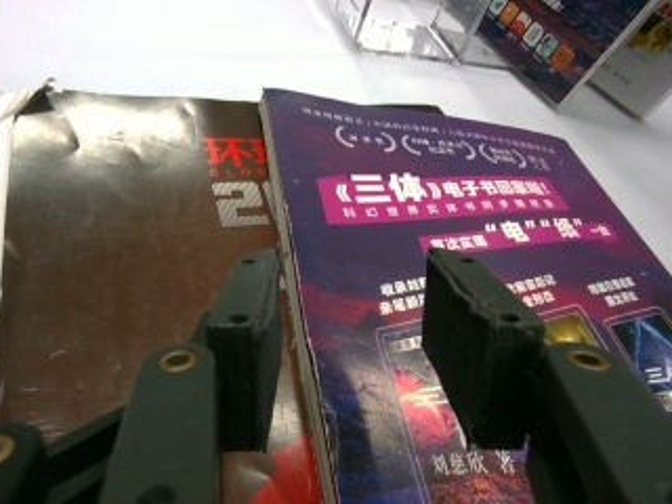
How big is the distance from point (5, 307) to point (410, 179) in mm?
157

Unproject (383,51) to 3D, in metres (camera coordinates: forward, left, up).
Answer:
(0.296, -0.030, 0.130)

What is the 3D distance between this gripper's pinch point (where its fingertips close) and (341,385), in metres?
0.035

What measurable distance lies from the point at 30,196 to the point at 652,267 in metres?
0.262

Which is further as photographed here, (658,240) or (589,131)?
(589,131)

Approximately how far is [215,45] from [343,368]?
0.201 meters

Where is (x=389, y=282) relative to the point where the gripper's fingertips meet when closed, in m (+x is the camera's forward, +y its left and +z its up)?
(0.049, -0.014, -0.003)

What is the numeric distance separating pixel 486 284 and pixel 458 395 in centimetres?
2.1

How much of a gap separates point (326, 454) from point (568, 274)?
0.440 feet

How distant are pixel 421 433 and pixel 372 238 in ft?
0.237

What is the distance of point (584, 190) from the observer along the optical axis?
0.806 ft

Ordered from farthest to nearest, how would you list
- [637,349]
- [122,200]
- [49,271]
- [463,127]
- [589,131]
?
[589,131], [463,127], [637,349], [122,200], [49,271]

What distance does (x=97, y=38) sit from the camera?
8.77 inches

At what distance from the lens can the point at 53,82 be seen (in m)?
0.189

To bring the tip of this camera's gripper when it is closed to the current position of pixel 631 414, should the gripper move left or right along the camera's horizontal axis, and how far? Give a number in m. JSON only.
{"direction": "right", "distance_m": 0.031}

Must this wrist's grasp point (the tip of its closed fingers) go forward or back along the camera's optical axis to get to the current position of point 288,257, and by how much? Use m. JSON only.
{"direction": "forward", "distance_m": 0.045}

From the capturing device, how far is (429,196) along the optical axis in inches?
7.89

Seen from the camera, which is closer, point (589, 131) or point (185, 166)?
point (185, 166)

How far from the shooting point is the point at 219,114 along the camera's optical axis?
0.673 ft

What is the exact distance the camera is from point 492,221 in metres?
0.203

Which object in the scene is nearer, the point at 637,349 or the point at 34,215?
the point at 34,215

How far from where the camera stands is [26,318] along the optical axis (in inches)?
4.79

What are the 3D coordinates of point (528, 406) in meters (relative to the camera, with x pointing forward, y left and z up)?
(0.075, -0.031, -0.025)

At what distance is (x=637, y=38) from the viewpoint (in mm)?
334

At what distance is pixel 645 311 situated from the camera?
0.643 ft

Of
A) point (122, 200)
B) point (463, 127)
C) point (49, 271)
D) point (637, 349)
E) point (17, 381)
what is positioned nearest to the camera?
point (17, 381)

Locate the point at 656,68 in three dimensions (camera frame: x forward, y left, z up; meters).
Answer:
(0.328, -0.225, 0.129)
